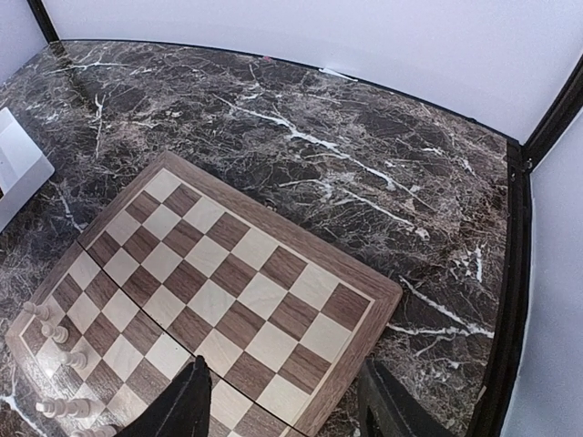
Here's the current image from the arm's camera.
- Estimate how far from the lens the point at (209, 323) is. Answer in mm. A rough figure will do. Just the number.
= 237
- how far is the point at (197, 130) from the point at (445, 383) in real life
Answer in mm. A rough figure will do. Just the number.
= 396
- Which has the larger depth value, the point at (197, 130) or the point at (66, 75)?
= point at (66, 75)
